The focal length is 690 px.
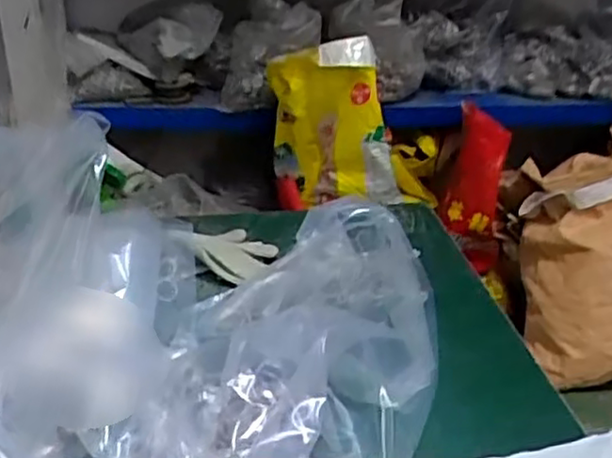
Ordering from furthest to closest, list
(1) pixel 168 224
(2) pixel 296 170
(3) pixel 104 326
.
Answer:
(2) pixel 296 170 > (1) pixel 168 224 > (3) pixel 104 326

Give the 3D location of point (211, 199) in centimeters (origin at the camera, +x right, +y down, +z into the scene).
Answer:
(-23.0, -7.1, 168.5)

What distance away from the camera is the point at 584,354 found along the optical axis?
1585 mm

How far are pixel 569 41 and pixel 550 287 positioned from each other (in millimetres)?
735

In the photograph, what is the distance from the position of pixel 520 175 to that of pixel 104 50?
120.4 centimetres

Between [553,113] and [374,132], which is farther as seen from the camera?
[553,113]

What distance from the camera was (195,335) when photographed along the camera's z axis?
24.50 inches

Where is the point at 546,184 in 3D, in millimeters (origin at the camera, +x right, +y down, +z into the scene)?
(613, -113, 1771)

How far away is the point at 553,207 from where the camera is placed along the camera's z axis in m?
1.65

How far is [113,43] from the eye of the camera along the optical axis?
2.02 meters

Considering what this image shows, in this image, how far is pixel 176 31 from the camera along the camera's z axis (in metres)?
1.98

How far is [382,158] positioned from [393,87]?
273mm

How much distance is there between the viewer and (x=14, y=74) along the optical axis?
73.9 centimetres

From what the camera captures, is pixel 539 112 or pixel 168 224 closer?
pixel 168 224

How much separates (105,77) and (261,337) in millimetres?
1675

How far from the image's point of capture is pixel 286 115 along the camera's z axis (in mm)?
1662

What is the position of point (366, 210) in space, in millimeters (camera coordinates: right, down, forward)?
(46, -14, 521)

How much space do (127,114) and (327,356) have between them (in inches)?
56.15

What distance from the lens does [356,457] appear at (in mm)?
479

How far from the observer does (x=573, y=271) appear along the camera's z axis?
1.63m

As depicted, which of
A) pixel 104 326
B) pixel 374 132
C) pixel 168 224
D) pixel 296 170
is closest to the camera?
pixel 104 326

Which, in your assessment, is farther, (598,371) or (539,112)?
(539,112)

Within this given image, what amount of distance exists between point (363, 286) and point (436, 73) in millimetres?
1331
